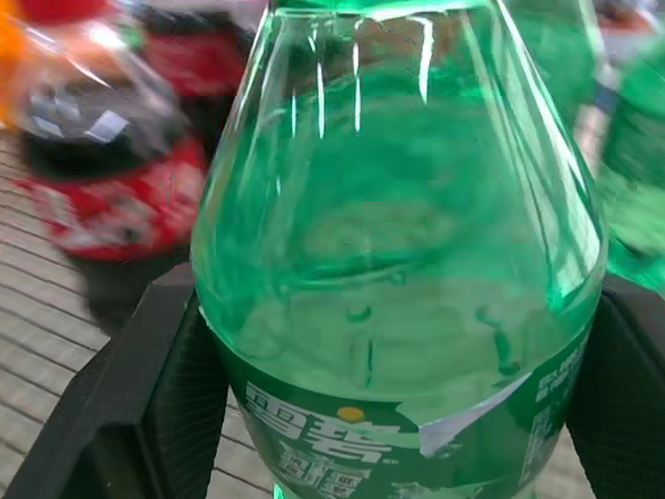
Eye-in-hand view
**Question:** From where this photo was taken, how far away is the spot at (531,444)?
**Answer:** 7.2 centimetres

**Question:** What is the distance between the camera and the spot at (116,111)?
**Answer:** 17.6 centimetres

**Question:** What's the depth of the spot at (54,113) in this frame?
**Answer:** 17.4 centimetres

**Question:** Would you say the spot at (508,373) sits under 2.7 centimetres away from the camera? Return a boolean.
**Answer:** False

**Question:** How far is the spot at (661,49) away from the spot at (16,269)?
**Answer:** 33.9 centimetres

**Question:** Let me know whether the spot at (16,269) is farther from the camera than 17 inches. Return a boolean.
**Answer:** False

